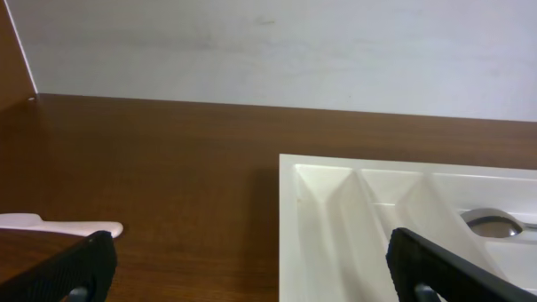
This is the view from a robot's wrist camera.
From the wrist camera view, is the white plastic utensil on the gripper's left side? yes
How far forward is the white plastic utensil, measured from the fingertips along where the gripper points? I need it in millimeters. 177 millimetres
